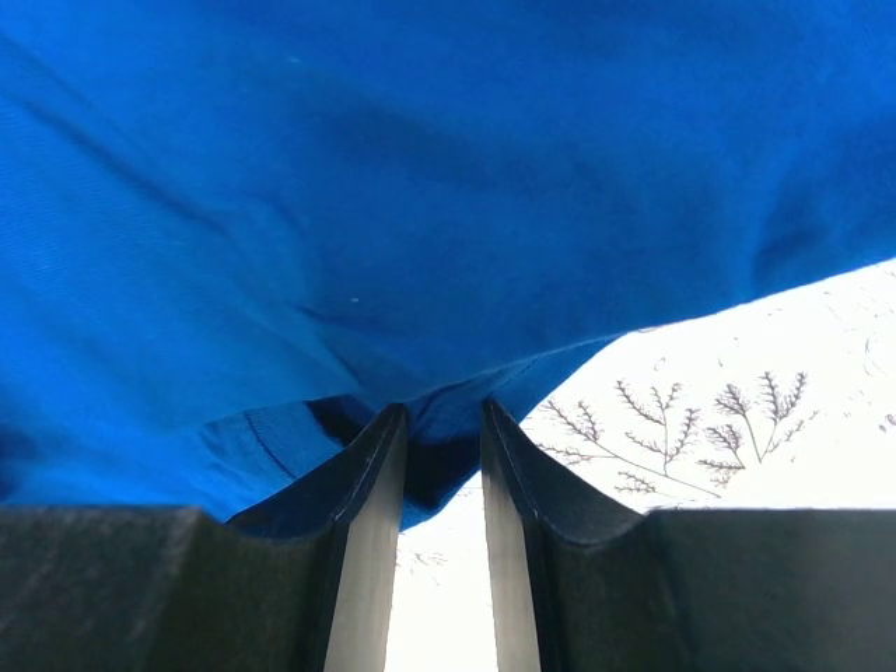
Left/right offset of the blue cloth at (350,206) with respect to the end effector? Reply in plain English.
That's 1.6cm to the left.
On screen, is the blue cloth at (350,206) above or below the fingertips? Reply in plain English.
The blue cloth at (350,206) appears above the fingertips in the image.
